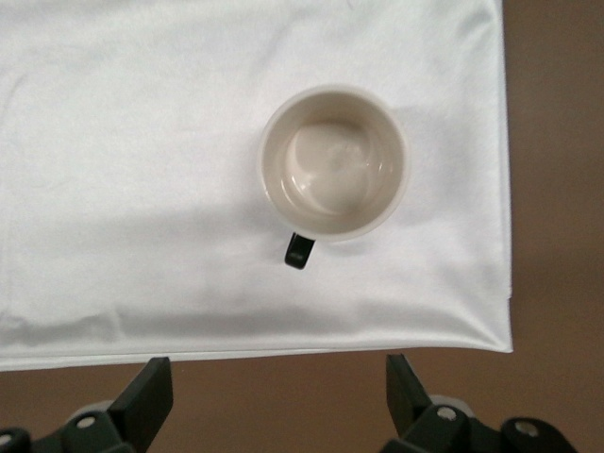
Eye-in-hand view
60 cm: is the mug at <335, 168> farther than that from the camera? No
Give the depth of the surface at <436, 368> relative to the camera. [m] 0.329 m
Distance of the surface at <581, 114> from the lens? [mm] 286 mm
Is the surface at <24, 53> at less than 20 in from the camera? Yes
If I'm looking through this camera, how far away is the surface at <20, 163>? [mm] 338 mm
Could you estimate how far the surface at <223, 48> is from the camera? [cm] 30.3 cm
